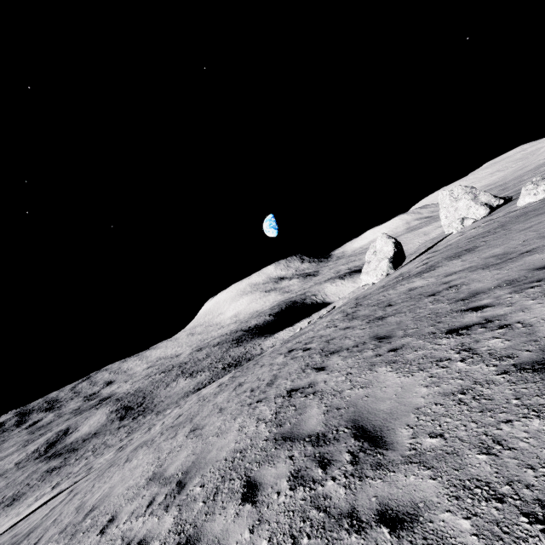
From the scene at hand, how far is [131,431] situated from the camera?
153 feet

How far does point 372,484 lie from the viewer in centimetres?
305

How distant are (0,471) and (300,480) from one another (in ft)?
343

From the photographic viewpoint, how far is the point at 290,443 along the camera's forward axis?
4770 millimetres

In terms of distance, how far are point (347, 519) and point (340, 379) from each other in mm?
3593

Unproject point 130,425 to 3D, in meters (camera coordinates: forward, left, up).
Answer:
(53.44, 27.80, -29.98)

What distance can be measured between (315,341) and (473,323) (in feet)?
24.9

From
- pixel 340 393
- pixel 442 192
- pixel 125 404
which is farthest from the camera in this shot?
pixel 125 404

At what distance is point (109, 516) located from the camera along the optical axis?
614cm

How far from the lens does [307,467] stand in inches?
153

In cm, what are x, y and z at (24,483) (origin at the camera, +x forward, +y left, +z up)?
(4725, 4304, -3654)

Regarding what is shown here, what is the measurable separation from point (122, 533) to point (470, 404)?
631cm

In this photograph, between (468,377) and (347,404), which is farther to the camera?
(347,404)

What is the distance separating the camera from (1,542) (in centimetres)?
1128

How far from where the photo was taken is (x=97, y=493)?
28.5ft

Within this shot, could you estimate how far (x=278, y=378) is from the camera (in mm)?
9383

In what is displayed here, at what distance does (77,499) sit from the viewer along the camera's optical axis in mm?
9617

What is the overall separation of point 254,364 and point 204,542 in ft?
50.4

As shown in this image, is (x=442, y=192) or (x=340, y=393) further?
(x=442, y=192)

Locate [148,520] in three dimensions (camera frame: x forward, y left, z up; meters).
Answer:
(4.86, 2.21, -4.43)

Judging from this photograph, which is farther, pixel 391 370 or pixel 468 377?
pixel 391 370

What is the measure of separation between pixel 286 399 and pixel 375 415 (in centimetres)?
303

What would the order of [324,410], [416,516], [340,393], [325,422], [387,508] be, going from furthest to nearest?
[340,393], [324,410], [325,422], [387,508], [416,516]
